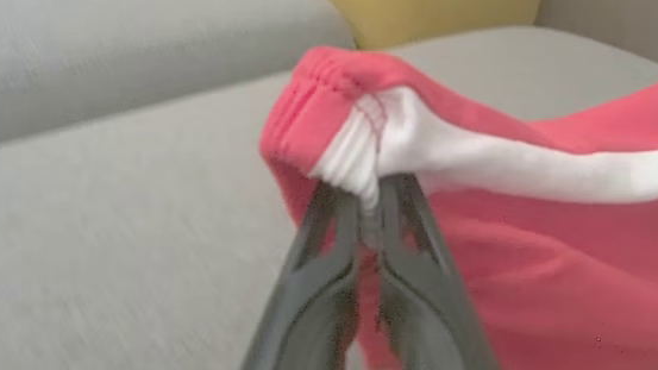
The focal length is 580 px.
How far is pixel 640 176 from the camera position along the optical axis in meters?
0.135

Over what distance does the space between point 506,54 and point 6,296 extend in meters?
0.473

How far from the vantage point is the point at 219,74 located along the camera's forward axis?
64.3 cm

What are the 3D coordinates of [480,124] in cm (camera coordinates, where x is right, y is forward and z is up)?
(3.0, 11.3, 1.2)

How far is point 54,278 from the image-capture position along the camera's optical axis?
0.872 feet

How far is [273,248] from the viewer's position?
0.287 m

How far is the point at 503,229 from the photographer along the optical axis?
0.412 feet

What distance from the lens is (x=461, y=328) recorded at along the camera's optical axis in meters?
0.071

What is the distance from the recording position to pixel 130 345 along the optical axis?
238mm

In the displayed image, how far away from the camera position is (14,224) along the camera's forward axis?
11.71 inches

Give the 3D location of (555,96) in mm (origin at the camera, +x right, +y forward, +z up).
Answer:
(188, 468, 73)

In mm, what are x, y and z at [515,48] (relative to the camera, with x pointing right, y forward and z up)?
(197, 591, 144)

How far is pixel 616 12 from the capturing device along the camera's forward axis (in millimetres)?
825

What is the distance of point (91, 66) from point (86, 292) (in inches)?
14.61

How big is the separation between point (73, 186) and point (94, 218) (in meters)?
0.037
